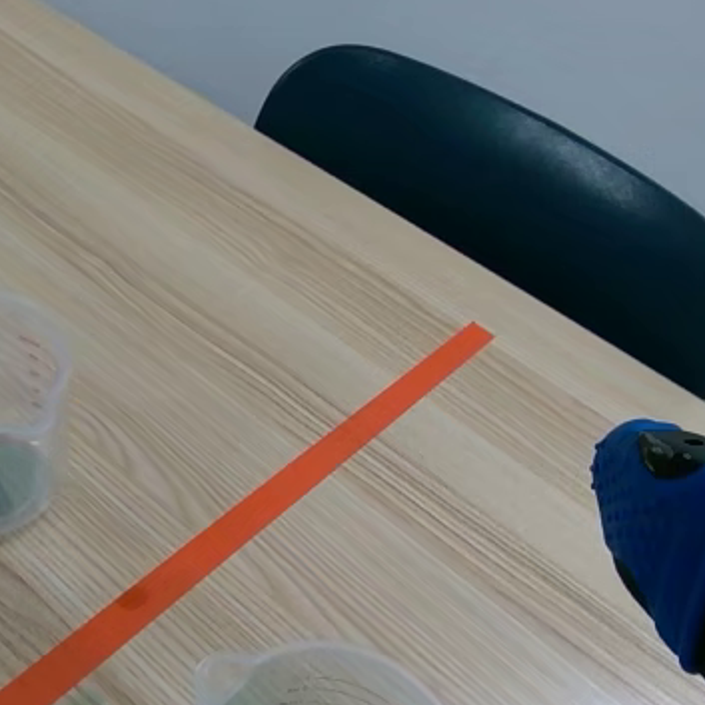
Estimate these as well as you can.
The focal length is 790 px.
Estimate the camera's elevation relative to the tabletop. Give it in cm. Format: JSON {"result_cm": 33.1}
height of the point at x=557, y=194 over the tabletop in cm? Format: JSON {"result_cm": 4.6}
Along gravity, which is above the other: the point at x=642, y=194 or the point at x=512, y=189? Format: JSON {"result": "point at x=642, y=194"}
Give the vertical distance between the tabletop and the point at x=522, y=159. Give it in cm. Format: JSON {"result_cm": 5.4}
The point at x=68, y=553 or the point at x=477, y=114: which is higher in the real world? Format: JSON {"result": "point at x=477, y=114"}
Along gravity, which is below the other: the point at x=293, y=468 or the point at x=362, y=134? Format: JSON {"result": "point at x=293, y=468"}
